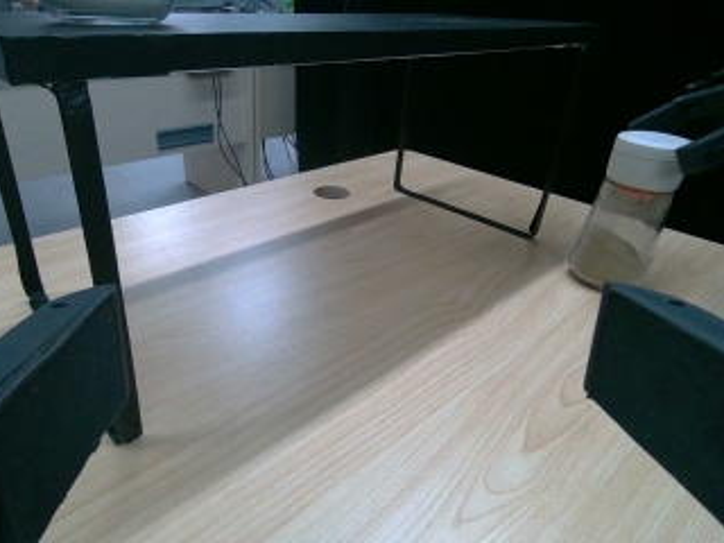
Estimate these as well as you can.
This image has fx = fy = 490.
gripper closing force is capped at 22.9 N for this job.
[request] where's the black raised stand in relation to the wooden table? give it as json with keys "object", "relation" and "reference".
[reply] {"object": "black raised stand", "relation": "on", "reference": "wooden table"}
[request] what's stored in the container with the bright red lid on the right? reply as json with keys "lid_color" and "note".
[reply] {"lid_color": "white", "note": "the lid is white, not red; the clear container has some brownish stuff in the bottom"}
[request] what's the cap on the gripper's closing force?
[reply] 22.9 N
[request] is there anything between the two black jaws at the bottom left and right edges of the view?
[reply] no, those jaws are wide open with nothing held between them.
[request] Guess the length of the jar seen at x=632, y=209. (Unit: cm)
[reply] 17.3
